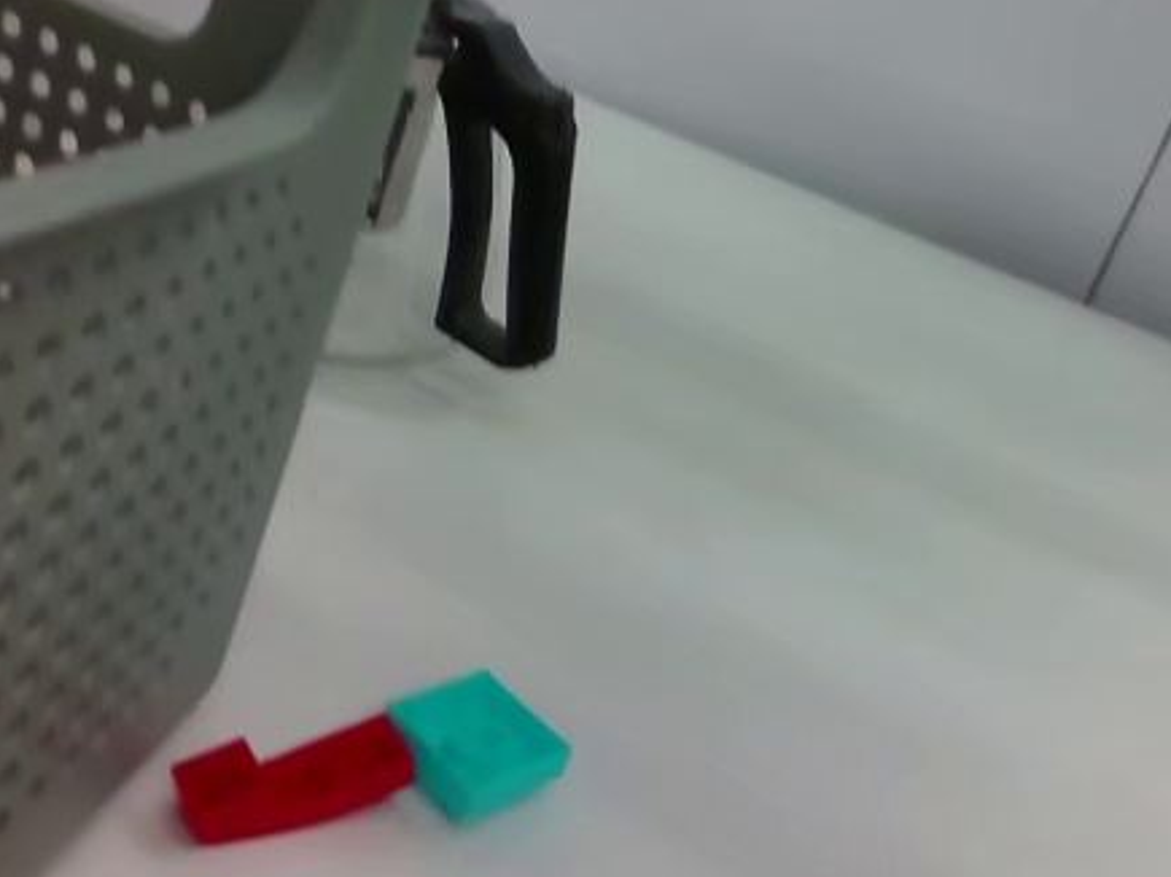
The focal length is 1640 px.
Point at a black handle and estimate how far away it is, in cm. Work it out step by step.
Position in the image: (496, 92)
Edge pixels: (502, 16), (508, 366)
Span in pixels = √((508 − 502)² + (366 − 16)²) = 350 px
Real span ≈ 10.9 cm
Depth = focal length × real span ÷ span in pixels = 1640 × 10.9 ÷ 350 = 51.1 cm
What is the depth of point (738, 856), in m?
0.38
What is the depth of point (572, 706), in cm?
41.3
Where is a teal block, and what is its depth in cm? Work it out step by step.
Position in the image: (485, 751)
Edge pixels: (458, 681), (512, 804)
Span in pixels = √((512 − 458)² + (804 − 681)²) = 134 px
Real span ≈ 3.3 cm
Depth = focal length × real span ÷ span in pixels = 1640 × 3.3 ÷ 134 = 40.4 cm
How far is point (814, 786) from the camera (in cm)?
41.5
